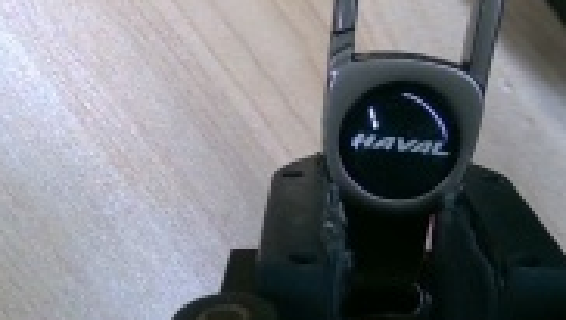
Q: Depth comparison between the spot at (172, 237) and the dark metal key fob at (393, 138): which is farther? Answer in a sentence.
A: Measured from the camera, the farther of the spot at (172, 237) and the dark metal key fob at (393, 138) is the spot at (172, 237).
Q: Depth comparison between the spot at (318, 144) and the spot at (275, 296): which is farther? Answer in a sentence.
A: Measured from the camera, the farther of the spot at (318, 144) and the spot at (275, 296) is the spot at (318, 144).
Q: Depth comparison between the spot at (318, 228) and the spot at (10, 73): which is farther? Answer in a sentence.
A: Measured from the camera, the farther of the spot at (318, 228) and the spot at (10, 73) is the spot at (10, 73).
Q: Depth comparison between the spot at (514, 48) and the spot at (343, 135): which is farther? Answer in a sentence.
A: Measured from the camera, the farther of the spot at (514, 48) and the spot at (343, 135) is the spot at (514, 48).
